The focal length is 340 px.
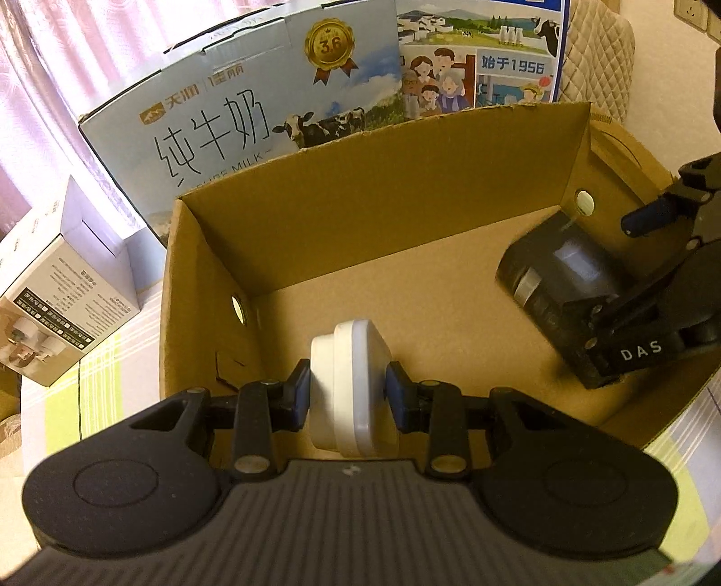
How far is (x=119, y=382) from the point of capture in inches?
10.43

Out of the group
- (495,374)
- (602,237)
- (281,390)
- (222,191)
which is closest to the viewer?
(281,390)

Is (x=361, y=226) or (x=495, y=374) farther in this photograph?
(x=361, y=226)

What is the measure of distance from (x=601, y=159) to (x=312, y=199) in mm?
243

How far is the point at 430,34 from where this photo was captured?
10.70 inches

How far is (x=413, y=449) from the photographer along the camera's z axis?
0.201 m

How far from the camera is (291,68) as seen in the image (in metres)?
0.219

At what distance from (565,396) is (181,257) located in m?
0.274

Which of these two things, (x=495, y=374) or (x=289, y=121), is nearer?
(x=495, y=374)

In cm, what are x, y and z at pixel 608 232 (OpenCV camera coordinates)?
(23.3, -4.9, 23.6)

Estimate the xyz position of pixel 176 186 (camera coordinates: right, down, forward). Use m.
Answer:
(-0.142, -0.081, 0.238)

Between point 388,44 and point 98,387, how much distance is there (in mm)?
436

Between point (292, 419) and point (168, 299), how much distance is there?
0.090m

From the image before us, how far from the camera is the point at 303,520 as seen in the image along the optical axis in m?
0.045

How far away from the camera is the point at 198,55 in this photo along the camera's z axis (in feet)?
0.570

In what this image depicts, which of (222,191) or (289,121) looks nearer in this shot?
(222,191)

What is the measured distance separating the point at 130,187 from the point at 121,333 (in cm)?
16.9

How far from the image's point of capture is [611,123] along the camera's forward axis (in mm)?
183

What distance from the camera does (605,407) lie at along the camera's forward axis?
191 millimetres

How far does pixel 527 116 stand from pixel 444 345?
7.32 inches

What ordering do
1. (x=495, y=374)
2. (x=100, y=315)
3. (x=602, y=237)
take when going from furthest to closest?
(x=100, y=315) → (x=602, y=237) → (x=495, y=374)

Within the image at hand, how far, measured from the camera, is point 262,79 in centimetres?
21.4

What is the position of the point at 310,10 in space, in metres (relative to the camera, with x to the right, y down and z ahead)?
(-0.031, -0.208, 0.188)
